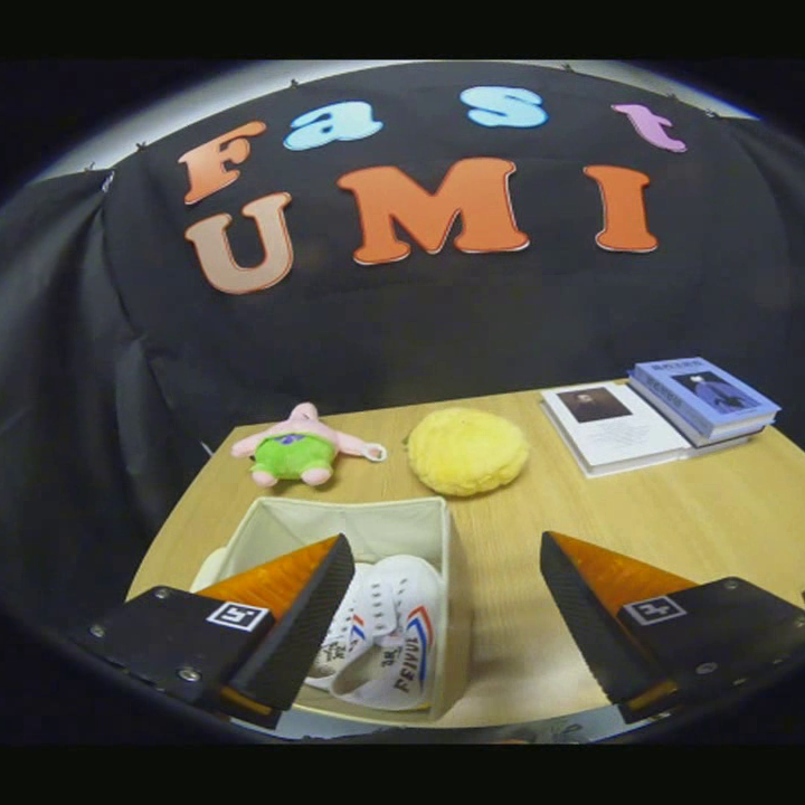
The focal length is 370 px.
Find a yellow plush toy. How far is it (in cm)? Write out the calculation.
Position in the image: (466, 445)
Endpoints: (408, 451), (528, 451)
Apparent span = 528 − 408 = 120 px
True span ≈ 16.2 cm
Distance from the camera = focal length × true span ÷ apparent span = 370 × 16.2 ÷ 120 = 50.0 cm
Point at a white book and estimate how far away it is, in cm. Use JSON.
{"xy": [621, 437], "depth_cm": 53.8}
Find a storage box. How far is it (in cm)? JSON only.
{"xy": [403, 527], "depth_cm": 30.9}
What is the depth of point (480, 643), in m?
0.300
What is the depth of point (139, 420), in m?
0.743
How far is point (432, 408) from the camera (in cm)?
75.4
